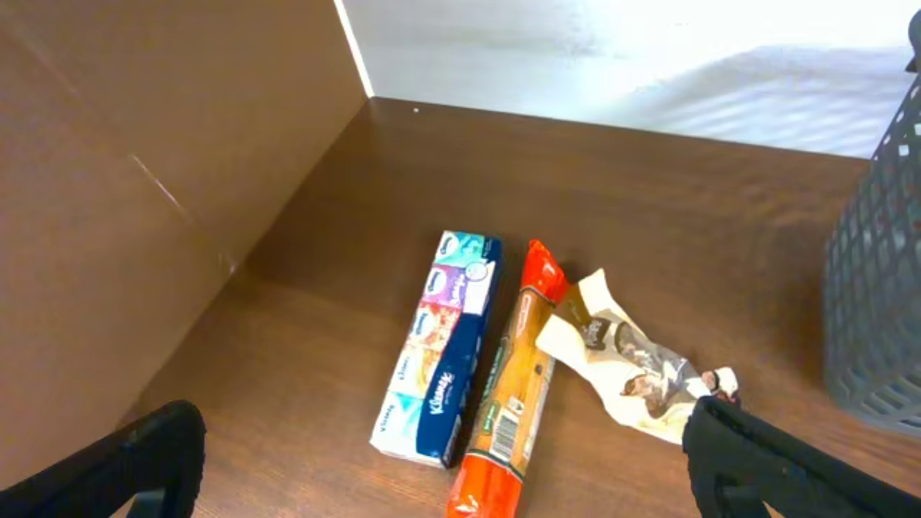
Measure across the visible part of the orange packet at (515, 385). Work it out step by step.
Actual size ≈ 6.1 cm
Endpoints: (490, 378), (545, 395)
Apparent size = √((545 - 490)² + (395 - 378)²) = 58 px
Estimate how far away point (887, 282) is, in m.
0.35
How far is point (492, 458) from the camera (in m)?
0.42
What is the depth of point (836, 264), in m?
0.47
